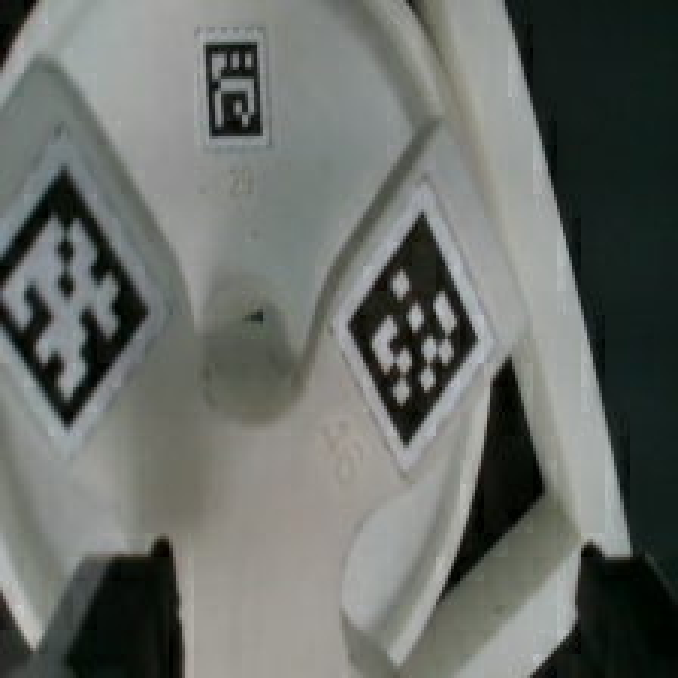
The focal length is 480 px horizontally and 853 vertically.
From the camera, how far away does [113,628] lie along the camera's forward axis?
0.07 m

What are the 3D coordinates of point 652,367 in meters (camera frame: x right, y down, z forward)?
(0.153, 0.009, 0.237)

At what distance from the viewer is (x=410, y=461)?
9.7cm

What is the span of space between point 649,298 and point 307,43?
6.96 inches

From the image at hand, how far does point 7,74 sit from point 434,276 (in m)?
0.16

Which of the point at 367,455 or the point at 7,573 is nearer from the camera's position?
the point at 367,455

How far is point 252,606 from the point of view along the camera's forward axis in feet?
0.31

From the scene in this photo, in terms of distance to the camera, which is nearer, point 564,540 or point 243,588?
point 243,588

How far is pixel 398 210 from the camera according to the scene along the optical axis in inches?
3.55

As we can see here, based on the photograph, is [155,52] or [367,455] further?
[155,52]

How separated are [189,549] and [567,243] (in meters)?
0.19

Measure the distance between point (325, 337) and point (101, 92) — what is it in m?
0.13

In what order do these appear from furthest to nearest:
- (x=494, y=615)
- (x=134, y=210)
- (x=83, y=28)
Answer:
(x=494, y=615)
(x=83, y=28)
(x=134, y=210)

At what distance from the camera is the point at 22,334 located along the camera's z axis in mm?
81

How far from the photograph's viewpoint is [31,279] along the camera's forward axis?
0.08 metres

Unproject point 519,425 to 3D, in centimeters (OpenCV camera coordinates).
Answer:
(8.3, 2.4, 22.7)

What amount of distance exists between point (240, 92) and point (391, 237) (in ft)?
0.38

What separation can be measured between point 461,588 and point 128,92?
189mm

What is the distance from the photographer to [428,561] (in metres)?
0.22

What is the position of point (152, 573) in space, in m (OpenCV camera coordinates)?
(-0.029, 0.020, 0.072)

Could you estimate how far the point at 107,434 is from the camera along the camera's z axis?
8.5 centimetres

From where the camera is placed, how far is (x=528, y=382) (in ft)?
0.69

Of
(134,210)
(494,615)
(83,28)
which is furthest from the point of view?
(494,615)
